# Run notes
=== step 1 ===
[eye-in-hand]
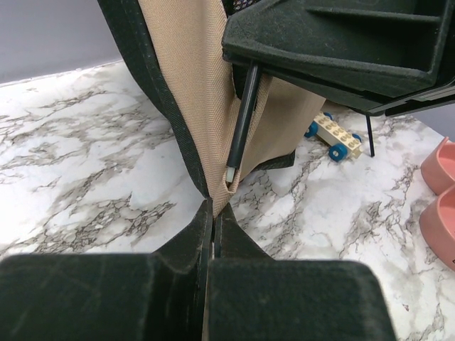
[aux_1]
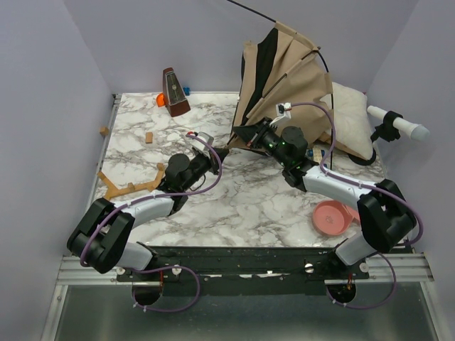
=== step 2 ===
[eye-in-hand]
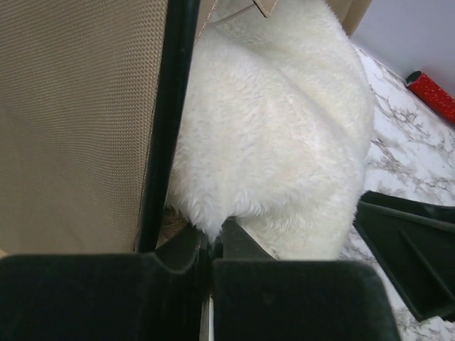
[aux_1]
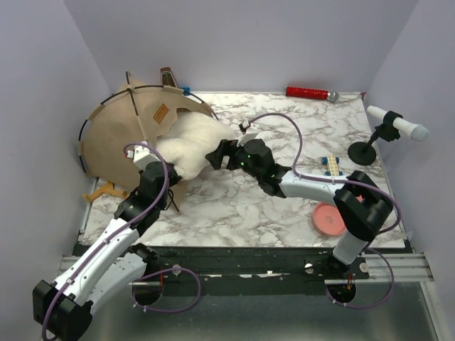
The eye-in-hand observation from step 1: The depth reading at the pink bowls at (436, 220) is 378 mm.
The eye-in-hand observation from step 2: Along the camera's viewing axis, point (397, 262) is 182 mm out.
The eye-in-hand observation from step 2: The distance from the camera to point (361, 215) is 195 mm.
